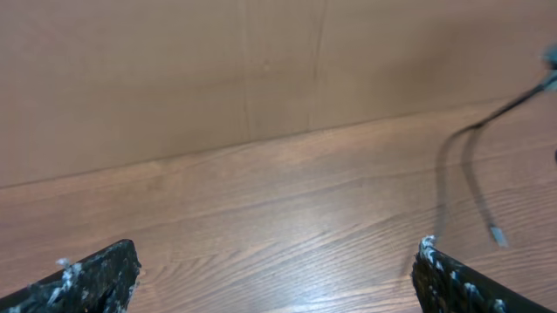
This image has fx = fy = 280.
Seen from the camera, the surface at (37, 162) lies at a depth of 610 mm.
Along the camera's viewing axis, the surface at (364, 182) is 650 mm out.
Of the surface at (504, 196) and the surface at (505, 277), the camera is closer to the surface at (505, 277).
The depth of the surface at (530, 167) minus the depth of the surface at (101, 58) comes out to 218 mm.
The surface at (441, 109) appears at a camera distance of 772 mm.
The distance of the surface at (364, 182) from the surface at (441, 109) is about 336 mm.
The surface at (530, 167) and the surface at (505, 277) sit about 297 mm from each other.
